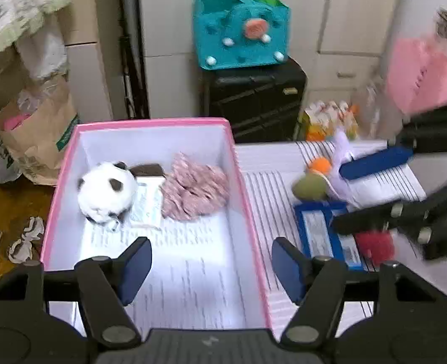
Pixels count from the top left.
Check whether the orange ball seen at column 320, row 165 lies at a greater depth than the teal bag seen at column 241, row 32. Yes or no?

no

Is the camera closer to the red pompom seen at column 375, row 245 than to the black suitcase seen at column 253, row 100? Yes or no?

yes

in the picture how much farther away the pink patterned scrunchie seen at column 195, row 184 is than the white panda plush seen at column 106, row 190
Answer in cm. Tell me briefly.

Roughly 5.6 centimeters.

